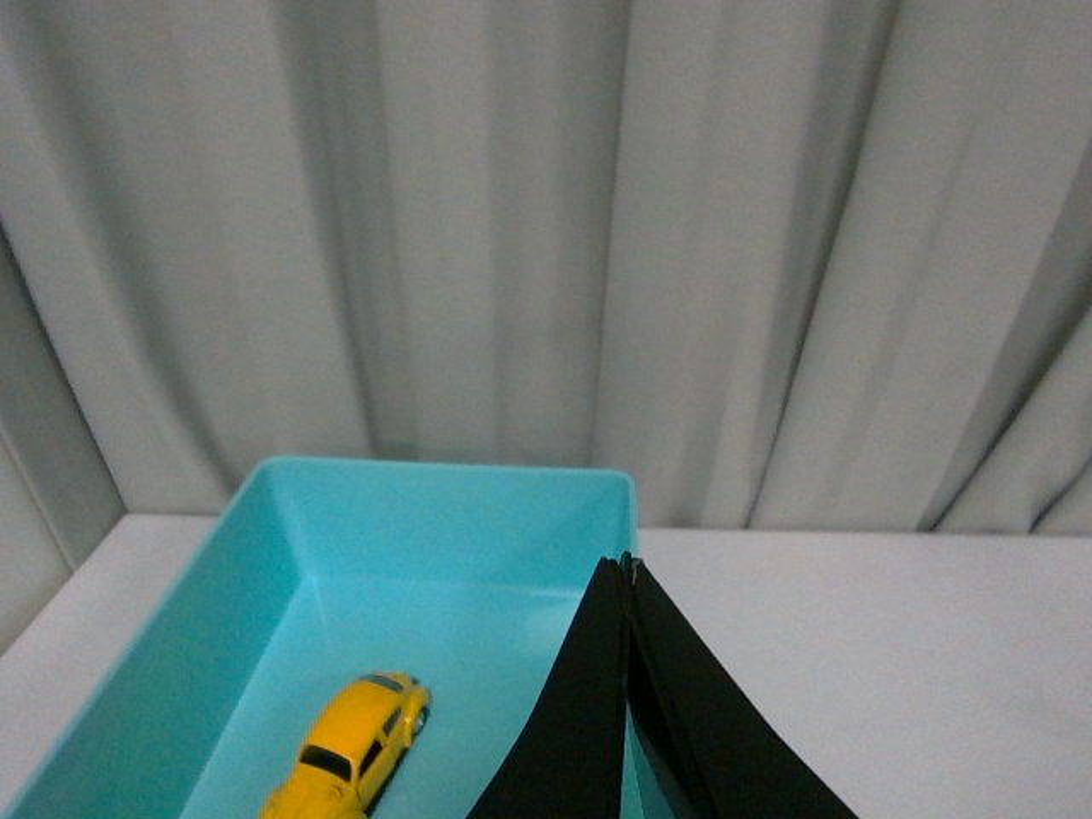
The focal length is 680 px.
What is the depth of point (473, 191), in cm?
38.2
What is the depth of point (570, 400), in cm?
47.1
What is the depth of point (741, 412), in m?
0.462
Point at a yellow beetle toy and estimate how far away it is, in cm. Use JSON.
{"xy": [354, 751], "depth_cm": 33.4}
